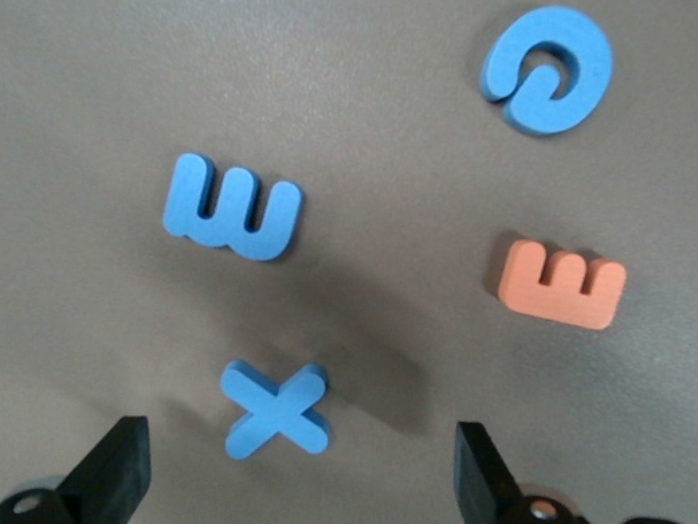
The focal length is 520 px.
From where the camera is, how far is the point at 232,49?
0.480 feet

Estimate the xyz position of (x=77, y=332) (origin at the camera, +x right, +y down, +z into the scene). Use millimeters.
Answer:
(-86, 22, 162)

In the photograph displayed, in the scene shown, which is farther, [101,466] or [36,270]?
[36,270]

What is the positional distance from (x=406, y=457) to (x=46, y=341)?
12.0 cm

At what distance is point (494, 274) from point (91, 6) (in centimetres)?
14.1

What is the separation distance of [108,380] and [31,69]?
97mm

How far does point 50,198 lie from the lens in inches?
6.09

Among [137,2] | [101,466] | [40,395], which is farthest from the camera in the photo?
[40,395]

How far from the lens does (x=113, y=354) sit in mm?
163

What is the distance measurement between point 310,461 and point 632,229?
121 mm

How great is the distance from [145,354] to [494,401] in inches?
4.32

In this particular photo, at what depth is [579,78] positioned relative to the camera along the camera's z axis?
13.8 centimetres

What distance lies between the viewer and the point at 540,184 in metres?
0.151

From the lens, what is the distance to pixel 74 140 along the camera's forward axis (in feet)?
0.497

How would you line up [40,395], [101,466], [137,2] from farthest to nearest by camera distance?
[40,395]
[137,2]
[101,466]

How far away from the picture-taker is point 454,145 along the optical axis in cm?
14.9

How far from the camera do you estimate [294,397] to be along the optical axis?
157 millimetres

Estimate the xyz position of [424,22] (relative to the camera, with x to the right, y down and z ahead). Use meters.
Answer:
(0.021, -0.067, 0.144)

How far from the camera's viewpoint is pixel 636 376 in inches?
6.29

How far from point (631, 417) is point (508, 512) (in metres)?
0.078

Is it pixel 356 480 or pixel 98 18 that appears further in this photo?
pixel 356 480

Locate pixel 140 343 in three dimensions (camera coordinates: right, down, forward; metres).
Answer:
(-0.066, 0.026, 0.162)

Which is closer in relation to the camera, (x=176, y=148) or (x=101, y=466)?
(x=101, y=466)
